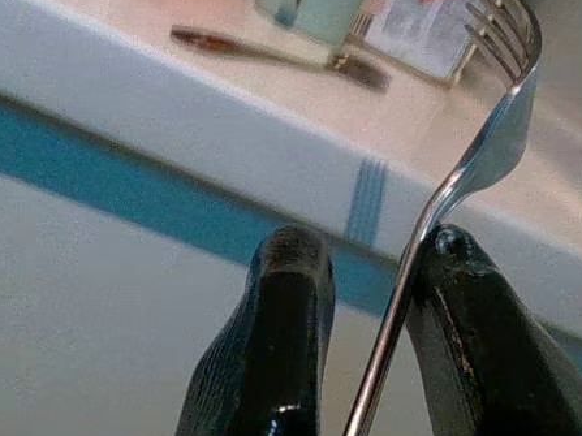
**Estimate the distance that separates the silver fork seen at (486, 143) and pixel (143, 302). Round it. Say it as you would aloud.**
eighteen centimetres

**Which one's further back, pixel (146, 271) or the silver fork seen at (486, 143)?**
pixel (146, 271)

**Does pixel (373, 220) appear deeper in the image than pixel (143, 302)? Write 1 for yes and 0 for no.**
0

**How far away does pixel (136, 93) sit from the point where this was shot? Round it. Say it as you would aloud.**
nineteen centimetres

**Next: pixel (466, 332) or pixel (382, 227), which is closer to the camera?**
pixel (466, 332)

